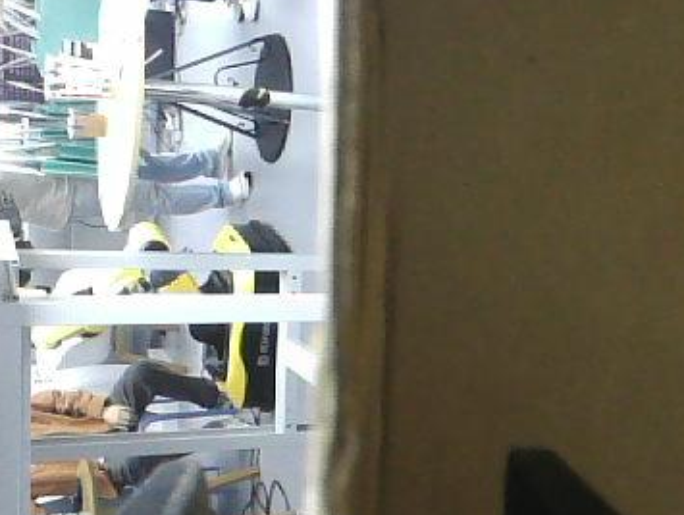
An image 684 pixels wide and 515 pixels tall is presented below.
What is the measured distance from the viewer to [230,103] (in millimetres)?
2963

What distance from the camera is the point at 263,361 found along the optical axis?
11.425 ft

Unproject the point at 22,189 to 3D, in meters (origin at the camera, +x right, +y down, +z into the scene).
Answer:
(-1.111, -0.234, 3.336)

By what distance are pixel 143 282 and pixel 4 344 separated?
5.201ft

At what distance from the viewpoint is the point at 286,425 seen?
3.364 metres

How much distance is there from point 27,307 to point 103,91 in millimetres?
1035

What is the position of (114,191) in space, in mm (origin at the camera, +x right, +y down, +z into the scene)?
(-604, -174, 2544)

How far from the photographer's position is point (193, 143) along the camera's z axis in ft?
12.780

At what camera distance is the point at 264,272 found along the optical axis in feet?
10.664

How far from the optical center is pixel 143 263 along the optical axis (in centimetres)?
291.5

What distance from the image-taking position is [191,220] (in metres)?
3.913

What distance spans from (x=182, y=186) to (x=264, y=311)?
1778mm

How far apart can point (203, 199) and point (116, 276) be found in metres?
0.580

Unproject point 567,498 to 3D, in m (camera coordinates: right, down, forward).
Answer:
(0.024, 0.025, 0.100)

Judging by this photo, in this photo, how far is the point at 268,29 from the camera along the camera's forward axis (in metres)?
3.411

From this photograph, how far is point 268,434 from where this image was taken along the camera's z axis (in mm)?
3374
